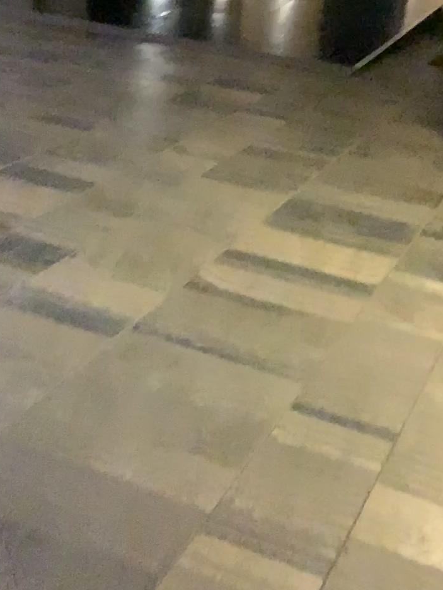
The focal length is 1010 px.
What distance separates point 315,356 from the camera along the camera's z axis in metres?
3.18

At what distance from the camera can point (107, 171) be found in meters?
4.62

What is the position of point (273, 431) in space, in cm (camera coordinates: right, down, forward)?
(14, 37, 275)

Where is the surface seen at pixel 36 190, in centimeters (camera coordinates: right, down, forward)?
(-80, -45, 429)

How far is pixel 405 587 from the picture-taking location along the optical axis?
223cm

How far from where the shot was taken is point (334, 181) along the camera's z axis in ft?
15.7

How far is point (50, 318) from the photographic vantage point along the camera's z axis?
3218mm

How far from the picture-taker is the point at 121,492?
7.92 feet

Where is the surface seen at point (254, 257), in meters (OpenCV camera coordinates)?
(0.12, -0.15, 3.87)

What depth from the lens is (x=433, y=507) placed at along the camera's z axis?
2512 millimetres

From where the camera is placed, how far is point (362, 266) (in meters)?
3.89

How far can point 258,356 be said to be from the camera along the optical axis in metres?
3.14
